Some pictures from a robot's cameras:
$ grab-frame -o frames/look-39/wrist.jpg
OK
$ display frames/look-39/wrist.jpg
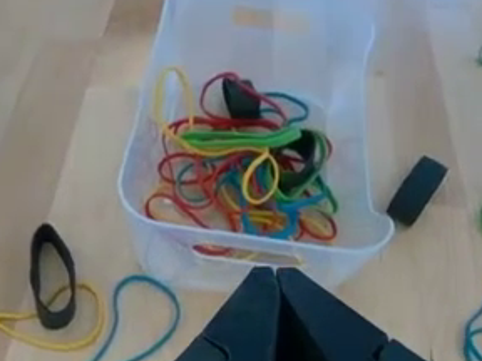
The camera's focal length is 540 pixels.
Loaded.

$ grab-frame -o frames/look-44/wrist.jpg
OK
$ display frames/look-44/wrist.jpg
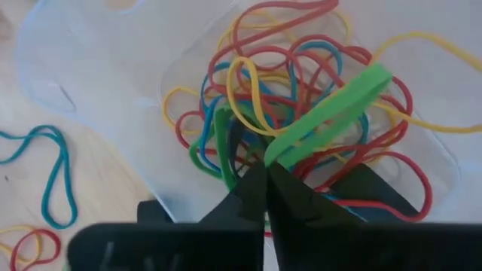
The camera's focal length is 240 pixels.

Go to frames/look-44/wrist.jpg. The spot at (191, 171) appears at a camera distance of seventeen centimetres.
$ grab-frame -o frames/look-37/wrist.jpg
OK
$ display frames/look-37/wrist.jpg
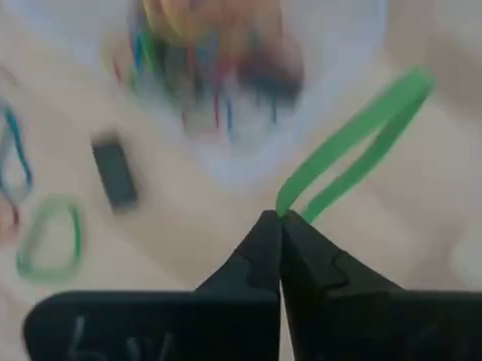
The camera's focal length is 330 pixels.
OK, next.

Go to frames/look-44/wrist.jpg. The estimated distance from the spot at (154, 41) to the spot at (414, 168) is eighteen centimetres.
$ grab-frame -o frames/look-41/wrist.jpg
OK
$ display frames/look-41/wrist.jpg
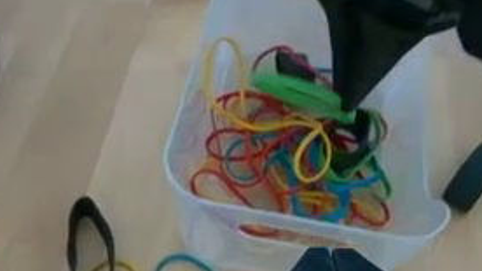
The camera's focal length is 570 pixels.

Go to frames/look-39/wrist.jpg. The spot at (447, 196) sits forty centimetres from the camera.
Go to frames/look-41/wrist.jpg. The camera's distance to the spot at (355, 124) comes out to thirty-six centimetres.
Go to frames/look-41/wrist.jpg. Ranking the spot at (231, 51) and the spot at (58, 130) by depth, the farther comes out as the spot at (231, 51).
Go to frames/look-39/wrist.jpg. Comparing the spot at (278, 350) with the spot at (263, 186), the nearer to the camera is the spot at (278, 350).
